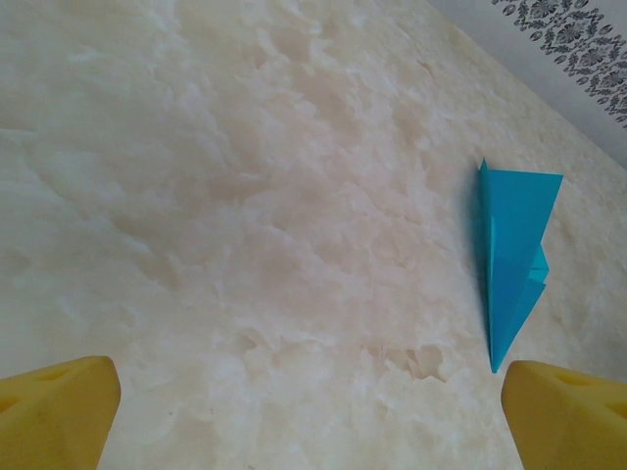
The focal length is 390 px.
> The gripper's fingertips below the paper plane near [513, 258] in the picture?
Yes.
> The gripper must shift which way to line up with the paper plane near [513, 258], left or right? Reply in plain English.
Measured against the claw, the paper plane near [513, 258] lies right.
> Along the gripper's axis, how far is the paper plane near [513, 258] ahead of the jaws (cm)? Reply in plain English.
The approach depth from the fingertips to the paper plane near [513, 258] is about 24.2 cm.
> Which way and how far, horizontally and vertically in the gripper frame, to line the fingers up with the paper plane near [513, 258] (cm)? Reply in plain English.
In the gripper's frame, pointing the fingers straight at the paper plane near [513, 258] calls for a shift of 18.8 cm to the right and 10.0 cm down.
